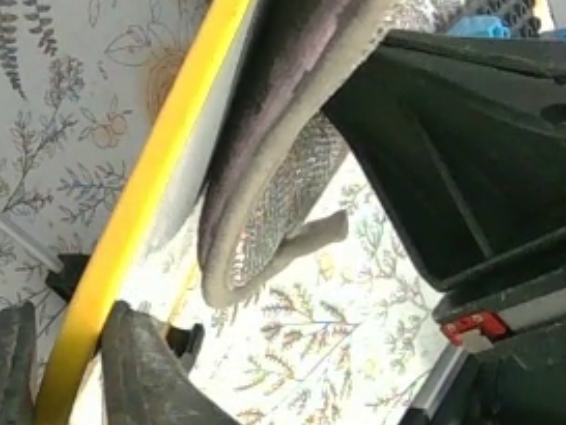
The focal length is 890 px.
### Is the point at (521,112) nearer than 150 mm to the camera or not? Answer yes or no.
no

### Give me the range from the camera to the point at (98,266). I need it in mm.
about 130 mm

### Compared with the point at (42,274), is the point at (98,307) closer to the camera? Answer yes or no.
yes

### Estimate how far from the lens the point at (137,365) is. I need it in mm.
about 114 mm

